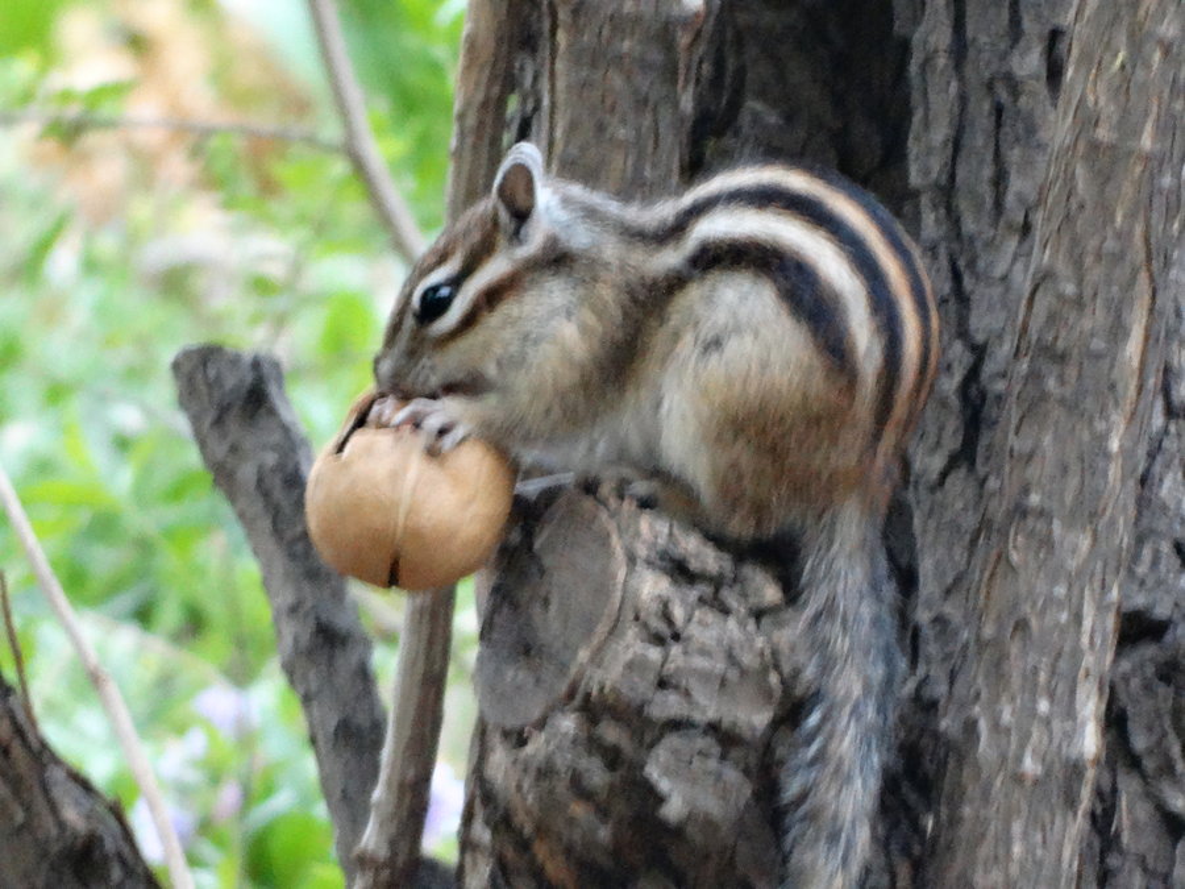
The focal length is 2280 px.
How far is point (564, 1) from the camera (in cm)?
40.4
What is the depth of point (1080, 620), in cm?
35.3
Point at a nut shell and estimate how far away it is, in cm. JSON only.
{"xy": [404, 506], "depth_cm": 37.0}
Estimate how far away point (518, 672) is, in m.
0.362
